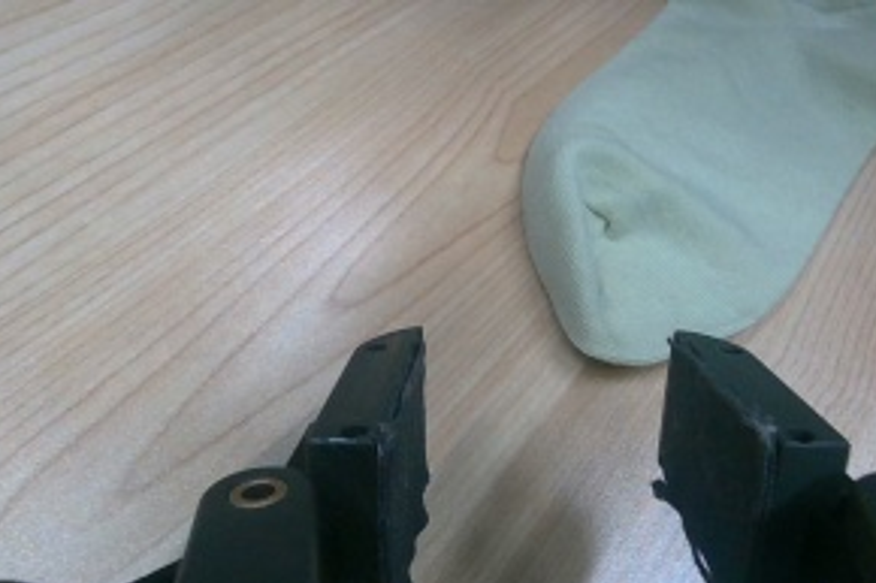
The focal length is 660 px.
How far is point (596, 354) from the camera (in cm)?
13.5
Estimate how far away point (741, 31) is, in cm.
20.6
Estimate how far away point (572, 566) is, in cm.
11.5
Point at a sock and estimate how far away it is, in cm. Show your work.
Pixel: (696, 155)
Edge pixels: (606, 69), (811, 242)
Size in the image = √((811 - 606)² + (242 - 69)²) = 268 px
Physical size ≈ 7.2 cm
Distance from the camera = focal length · physical size / size in the image = 660 · 7.2 / 268 = 17.7 cm
